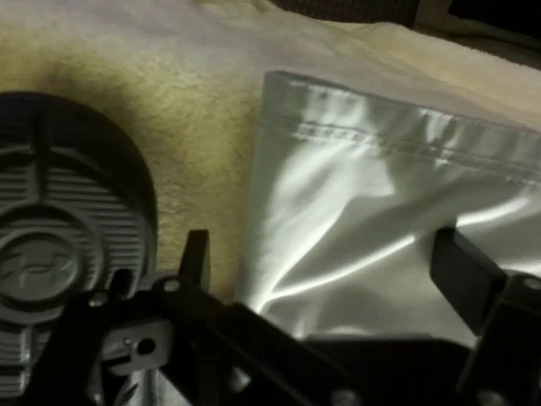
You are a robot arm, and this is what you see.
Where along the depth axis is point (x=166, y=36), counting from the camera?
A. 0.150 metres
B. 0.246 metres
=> A. 0.150 metres
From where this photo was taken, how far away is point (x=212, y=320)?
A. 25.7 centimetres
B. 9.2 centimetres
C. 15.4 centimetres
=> B. 9.2 centimetres
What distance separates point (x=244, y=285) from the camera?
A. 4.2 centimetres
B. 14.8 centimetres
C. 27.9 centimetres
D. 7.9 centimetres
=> B. 14.8 centimetres
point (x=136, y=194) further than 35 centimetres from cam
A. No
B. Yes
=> A. No
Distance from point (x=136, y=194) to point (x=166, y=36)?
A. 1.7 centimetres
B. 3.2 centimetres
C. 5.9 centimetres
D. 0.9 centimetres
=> C. 5.9 centimetres
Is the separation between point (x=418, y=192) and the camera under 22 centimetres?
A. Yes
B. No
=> A. Yes
